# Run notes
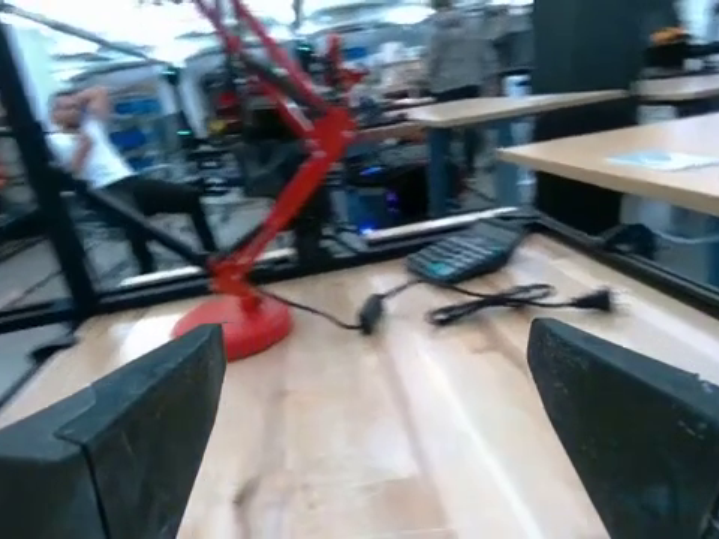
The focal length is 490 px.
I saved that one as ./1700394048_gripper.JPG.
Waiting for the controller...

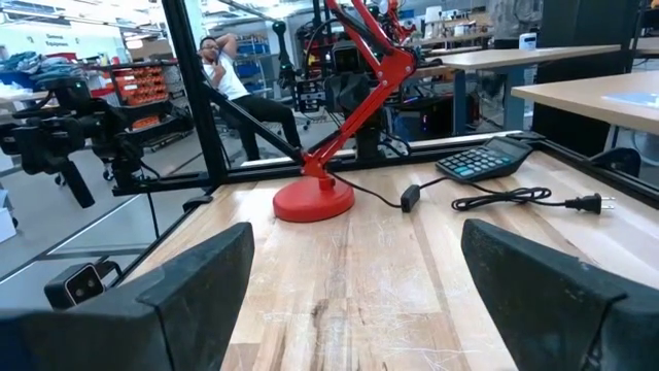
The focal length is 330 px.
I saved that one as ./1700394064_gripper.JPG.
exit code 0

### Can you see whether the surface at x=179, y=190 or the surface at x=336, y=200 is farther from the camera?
the surface at x=179, y=190

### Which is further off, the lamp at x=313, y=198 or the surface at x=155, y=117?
the surface at x=155, y=117

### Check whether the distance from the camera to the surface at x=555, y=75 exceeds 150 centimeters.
yep

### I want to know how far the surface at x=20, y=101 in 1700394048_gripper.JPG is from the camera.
64.5 centimeters

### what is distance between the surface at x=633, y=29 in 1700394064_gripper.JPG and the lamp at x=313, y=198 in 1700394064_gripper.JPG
230.5 centimeters

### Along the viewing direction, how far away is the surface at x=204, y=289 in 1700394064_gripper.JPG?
7.5 centimeters

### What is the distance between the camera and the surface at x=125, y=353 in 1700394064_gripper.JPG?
5.1 centimeters

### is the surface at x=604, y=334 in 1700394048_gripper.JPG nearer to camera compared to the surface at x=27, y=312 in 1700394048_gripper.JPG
yep

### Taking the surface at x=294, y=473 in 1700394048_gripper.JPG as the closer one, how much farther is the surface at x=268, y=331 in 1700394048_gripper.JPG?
19.6 centimeters

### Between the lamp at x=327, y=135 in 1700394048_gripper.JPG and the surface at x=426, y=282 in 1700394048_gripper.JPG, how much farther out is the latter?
16.8 centimeters

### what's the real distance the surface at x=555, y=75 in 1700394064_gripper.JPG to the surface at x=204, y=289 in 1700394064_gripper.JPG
244.6 centimeters

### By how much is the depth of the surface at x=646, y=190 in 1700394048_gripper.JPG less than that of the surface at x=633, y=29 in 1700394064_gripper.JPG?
109.6 centimeters

